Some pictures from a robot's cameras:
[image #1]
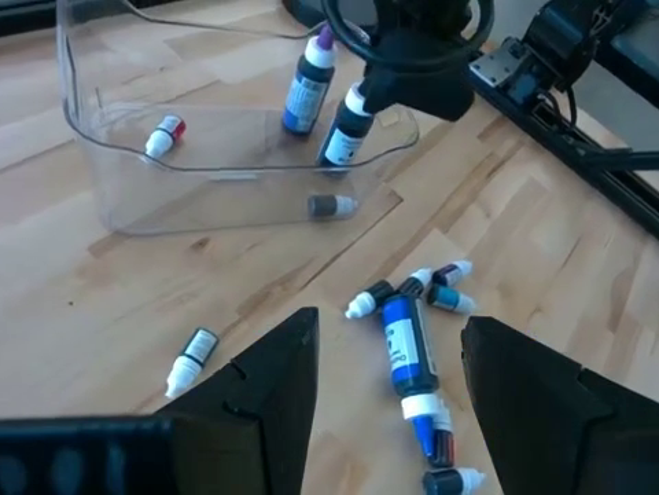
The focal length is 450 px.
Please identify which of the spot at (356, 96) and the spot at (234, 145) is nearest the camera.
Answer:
The spot at (356, 96).
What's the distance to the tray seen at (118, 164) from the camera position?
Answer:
About 38.7 centimeters.
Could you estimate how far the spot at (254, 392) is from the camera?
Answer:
About 6.5 centimeters.
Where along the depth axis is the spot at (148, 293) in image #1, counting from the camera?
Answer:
About 33.4 centimeters.
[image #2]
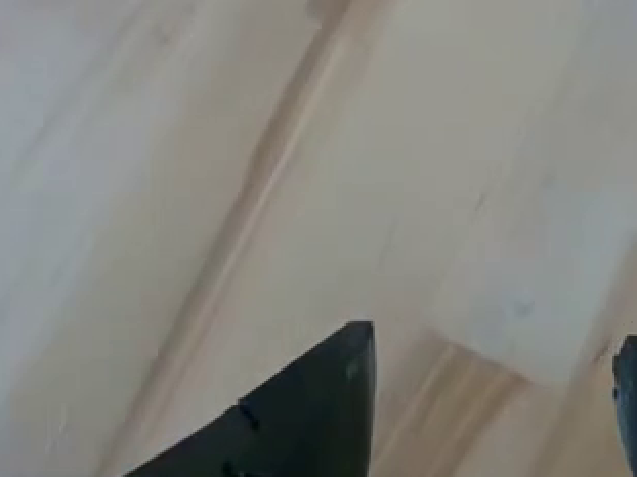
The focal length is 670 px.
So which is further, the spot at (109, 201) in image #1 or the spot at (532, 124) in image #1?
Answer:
The spot at (532, 124) in image #1.
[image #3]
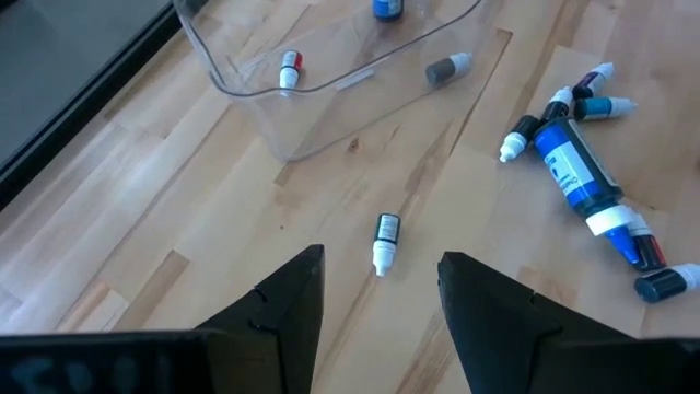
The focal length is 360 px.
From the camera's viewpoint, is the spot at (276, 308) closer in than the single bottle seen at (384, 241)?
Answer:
Yes.
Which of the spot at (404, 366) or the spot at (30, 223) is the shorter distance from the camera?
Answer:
The spot at (404, 366).
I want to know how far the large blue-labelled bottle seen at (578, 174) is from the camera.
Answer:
About 26.8 centimeters.
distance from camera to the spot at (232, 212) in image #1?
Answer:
About 39.6 centimeters.
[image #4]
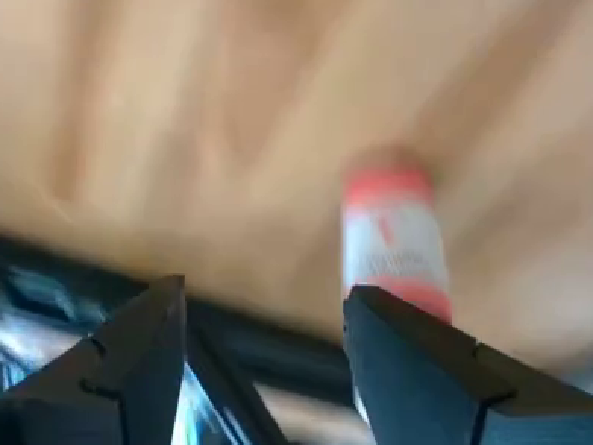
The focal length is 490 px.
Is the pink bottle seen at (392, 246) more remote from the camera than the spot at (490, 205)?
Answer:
No.
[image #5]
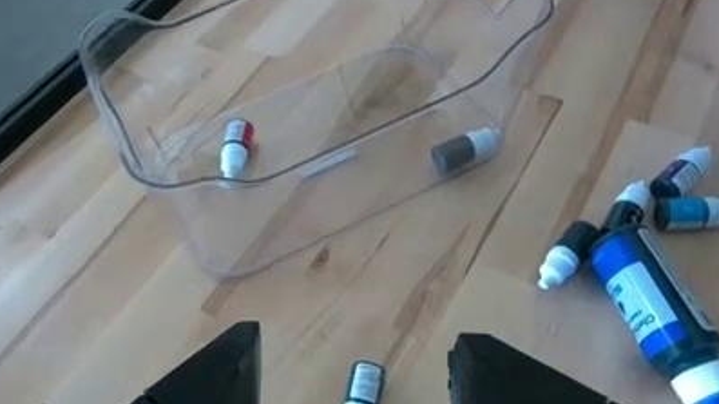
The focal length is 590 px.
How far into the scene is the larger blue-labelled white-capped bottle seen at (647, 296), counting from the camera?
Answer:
About 31.0 centimeters.
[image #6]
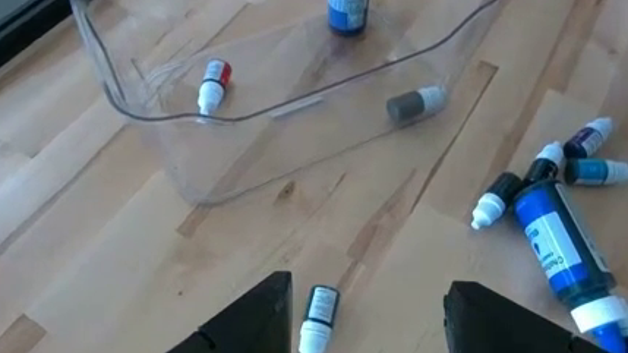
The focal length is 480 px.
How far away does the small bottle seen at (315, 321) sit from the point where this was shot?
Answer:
About 27.3 centimeters.
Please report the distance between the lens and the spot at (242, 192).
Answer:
About 34.4 centimeters.
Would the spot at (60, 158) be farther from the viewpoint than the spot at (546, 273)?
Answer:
Yes.
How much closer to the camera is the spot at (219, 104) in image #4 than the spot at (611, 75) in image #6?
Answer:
21.5 centimeters.
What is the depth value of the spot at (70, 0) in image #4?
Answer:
About 15.6 centimeters.
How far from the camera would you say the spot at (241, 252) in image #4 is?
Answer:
About 25.8 centimeters.
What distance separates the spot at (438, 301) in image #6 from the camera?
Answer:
About 29.6 centimeters.
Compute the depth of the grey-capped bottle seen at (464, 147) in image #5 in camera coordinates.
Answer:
About 40.0 centimeters.
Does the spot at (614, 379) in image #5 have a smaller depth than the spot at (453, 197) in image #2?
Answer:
No.
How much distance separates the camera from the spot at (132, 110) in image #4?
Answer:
About 19.0 centimeters.
